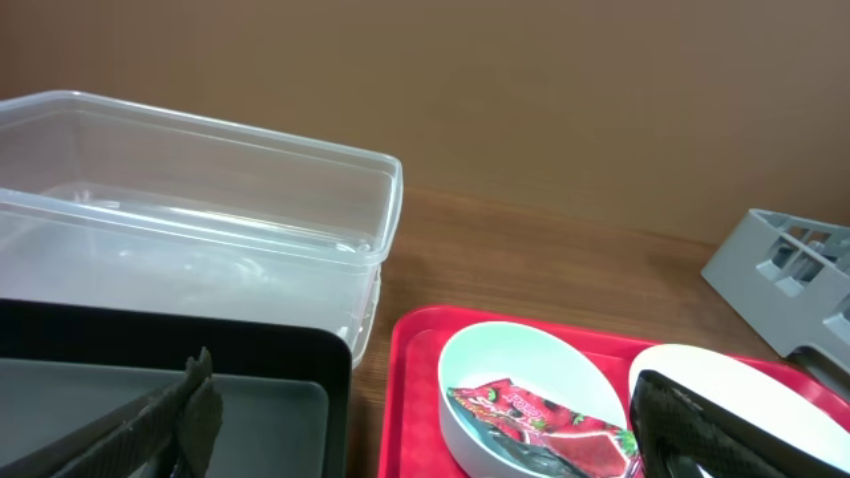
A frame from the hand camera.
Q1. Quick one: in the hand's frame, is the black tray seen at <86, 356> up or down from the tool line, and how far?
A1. 4.4 in down

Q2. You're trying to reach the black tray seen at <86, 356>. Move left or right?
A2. left

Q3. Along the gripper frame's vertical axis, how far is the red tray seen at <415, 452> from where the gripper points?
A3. 6.5 in down

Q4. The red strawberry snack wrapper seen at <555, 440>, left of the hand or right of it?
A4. right

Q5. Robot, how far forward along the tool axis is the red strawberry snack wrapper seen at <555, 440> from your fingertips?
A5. 4.0 in

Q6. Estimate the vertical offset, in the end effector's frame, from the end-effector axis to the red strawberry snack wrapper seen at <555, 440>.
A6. 5.6 in down

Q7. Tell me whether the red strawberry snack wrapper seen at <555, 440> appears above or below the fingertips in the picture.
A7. below

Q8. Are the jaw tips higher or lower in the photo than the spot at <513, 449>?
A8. higher

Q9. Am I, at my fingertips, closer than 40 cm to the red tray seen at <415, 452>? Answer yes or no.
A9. yes

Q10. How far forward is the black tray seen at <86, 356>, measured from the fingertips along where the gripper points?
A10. 5.4 in

